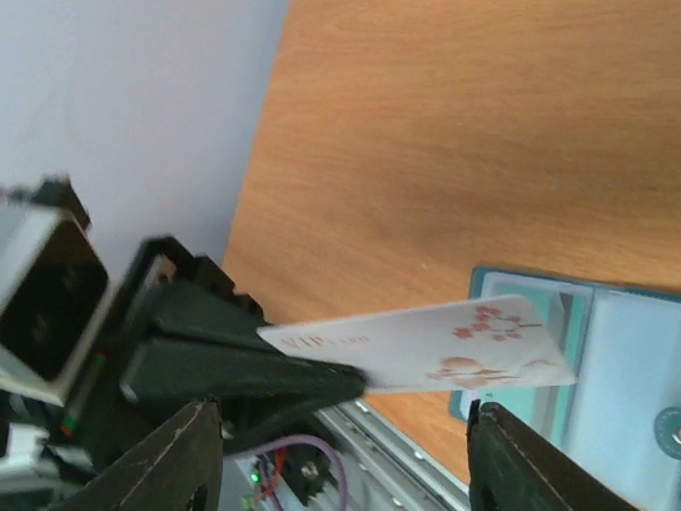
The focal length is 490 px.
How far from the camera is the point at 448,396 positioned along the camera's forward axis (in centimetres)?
34.3

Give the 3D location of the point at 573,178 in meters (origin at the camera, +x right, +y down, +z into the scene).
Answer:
(0.140, -0.046, 0.294)

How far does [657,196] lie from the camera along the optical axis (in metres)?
0.26

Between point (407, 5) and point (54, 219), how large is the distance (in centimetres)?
40.3

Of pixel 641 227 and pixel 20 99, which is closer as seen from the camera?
pixel 641 227

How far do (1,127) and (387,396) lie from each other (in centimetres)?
53.4

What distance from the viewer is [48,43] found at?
56.9cm

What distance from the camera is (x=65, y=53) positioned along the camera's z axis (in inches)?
22.87

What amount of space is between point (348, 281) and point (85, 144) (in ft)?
1.32

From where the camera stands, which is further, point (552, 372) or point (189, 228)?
point (189, 228)

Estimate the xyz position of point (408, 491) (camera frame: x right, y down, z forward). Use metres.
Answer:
(0.050, 0.174, 0.361)

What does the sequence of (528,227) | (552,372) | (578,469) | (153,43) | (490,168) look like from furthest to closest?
(153,43), (490,168), (528,227), (552,372), (578,469)

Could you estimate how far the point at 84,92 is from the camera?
60.2 cm

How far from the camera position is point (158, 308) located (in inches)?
7.04

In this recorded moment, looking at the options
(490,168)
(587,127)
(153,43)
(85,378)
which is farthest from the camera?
(153,43)

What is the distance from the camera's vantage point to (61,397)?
0.529ft

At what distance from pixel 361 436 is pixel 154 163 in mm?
463

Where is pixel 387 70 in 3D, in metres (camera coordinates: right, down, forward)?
(0.043, -0.171, 0.454)

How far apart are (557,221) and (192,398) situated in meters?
0.24

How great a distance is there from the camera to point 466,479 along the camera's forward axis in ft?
1.06

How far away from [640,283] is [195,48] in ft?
2.00

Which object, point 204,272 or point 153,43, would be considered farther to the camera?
point 153,43

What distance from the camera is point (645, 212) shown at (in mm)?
259
